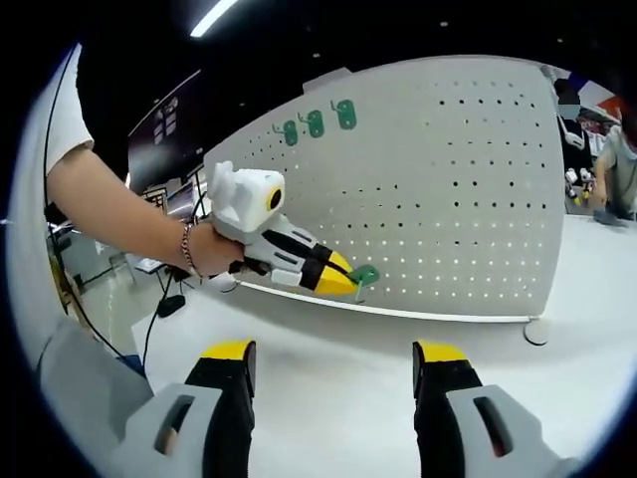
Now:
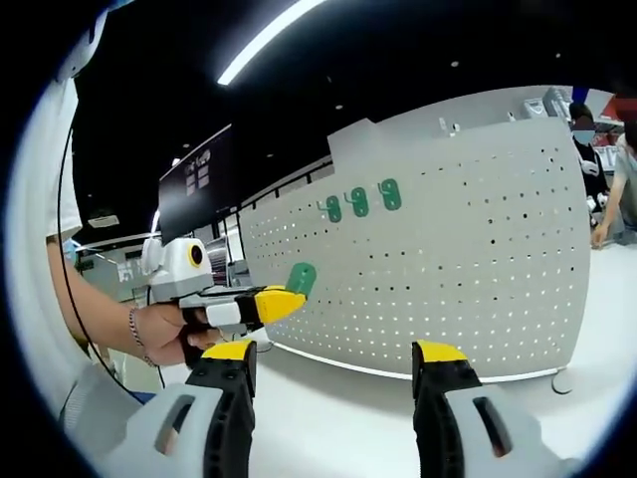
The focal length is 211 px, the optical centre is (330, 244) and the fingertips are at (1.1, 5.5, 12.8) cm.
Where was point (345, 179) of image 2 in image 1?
[303, 104]
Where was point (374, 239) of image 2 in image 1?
[331, 162]
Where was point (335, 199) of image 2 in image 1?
[293, 123]
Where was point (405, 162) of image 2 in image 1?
[367, 87]
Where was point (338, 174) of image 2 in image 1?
[296, 100]
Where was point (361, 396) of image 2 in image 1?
[334, 332]
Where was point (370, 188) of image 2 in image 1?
[327, 111]
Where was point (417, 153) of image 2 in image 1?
[380, 77]
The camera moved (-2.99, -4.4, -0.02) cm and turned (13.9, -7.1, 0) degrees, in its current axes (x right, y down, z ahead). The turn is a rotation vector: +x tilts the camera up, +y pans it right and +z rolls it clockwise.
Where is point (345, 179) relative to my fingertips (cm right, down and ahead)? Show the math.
Same point in image 1: (303, 104)
Lens distortion: too large to triangulate
Estimated depth ≈ 32.5 cm
Right of the camera ≈ 2.4 cm
Down from the camera ≈ -10.4 cm
From the fingertips = (right, down, depth) − fingertips = (2.4, -10.4, 32.5) − (1.1, 5.5, 12.8) = (1.3, -15.9, 19.7) cm
Between the fingers? no
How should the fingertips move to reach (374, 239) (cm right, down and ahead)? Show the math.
Same point in image 1: (331, 162)
Lens distortion: too large to triangulate
Estimated depth ≈ 31.2 cm
Right of the camera = (x − centre x) × depth / focal length = (374 − 330) × 31.2 / 211 = 6.5 cm
Down from the camera = (y − centre y) × depth / focal length = (239 − 244) × 31.2 / 211 = -0.7 cm
From the fingertips = (right, down, depth) − fingertips = (6.5, -0.7, 31.2) − (1.1, 5.5, 12.8) = (5.4, -6.2, 18.4) cm
Between the fingers? no
